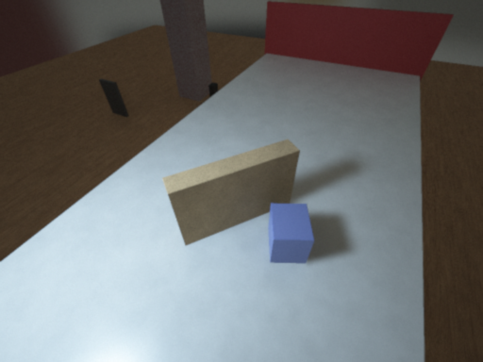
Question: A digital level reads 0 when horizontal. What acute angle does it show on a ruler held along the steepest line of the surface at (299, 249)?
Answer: 90 degrees.

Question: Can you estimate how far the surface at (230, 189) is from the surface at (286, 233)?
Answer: 0.120 m.

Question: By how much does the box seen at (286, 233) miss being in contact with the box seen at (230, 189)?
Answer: 0.034 m.

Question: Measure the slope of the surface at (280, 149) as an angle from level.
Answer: 0 degrees.

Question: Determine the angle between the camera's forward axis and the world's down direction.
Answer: 45 degrees.

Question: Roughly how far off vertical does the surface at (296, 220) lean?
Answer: 90 degrees.

